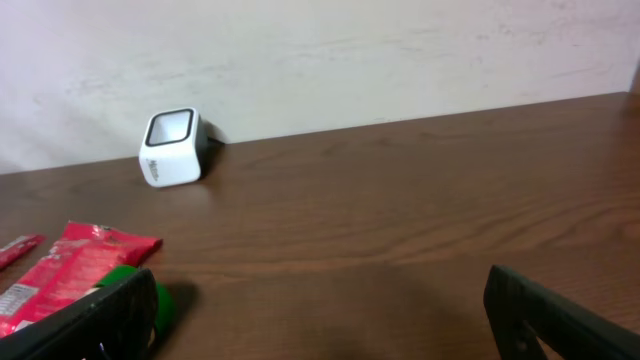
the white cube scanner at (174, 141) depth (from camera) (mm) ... 493
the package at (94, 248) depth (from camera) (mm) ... 341
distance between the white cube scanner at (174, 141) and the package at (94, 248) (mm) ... 202
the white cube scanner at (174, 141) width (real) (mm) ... 100
